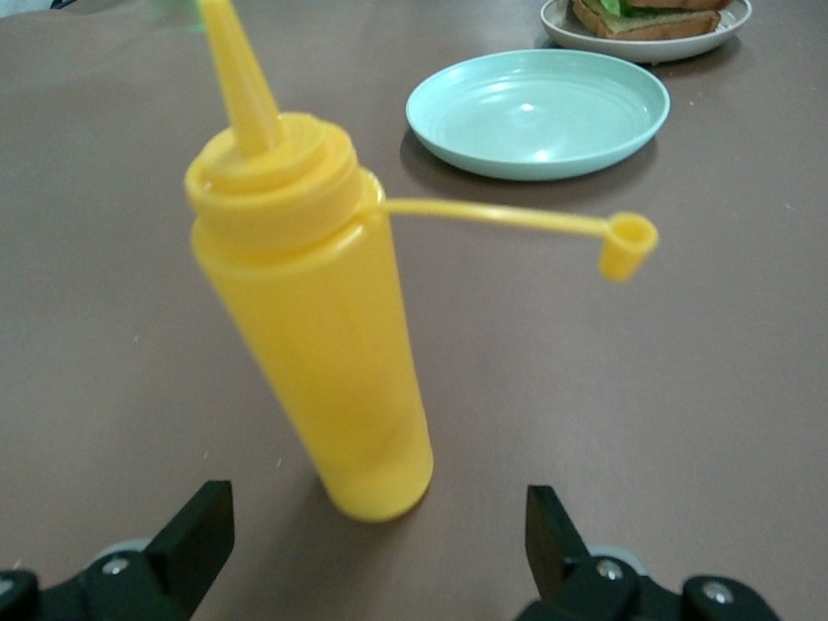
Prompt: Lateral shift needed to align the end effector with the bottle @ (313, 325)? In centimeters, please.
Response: 1.2 left

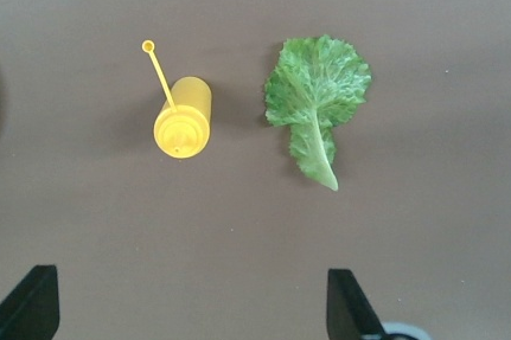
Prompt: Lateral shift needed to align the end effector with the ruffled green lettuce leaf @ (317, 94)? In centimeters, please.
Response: 11.4 right

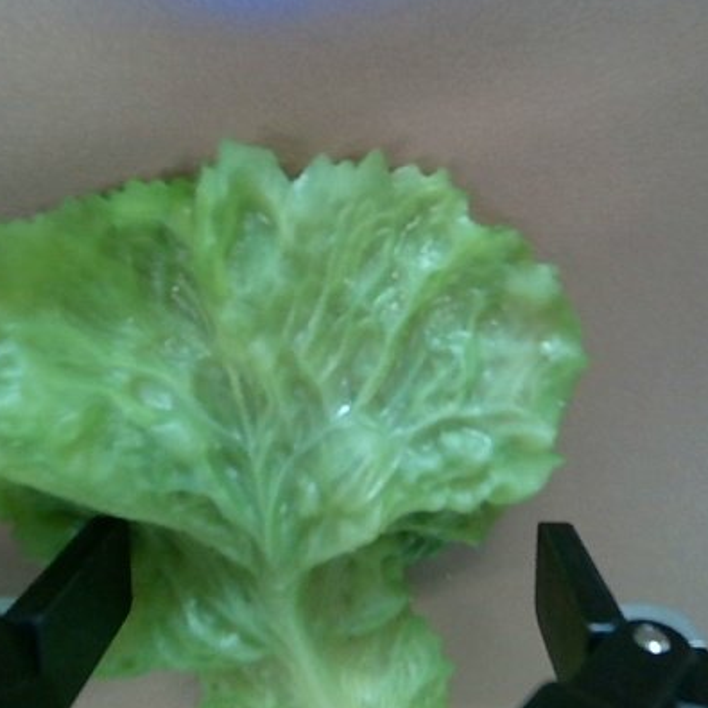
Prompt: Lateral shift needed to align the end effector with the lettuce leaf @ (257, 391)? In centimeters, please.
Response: 1.1 left

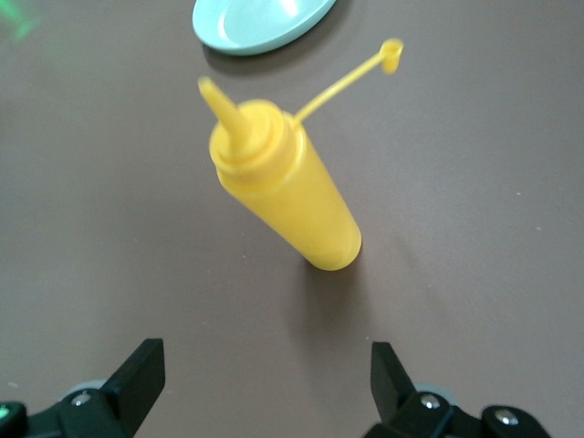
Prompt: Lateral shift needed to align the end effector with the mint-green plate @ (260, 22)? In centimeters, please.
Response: 2.7 left

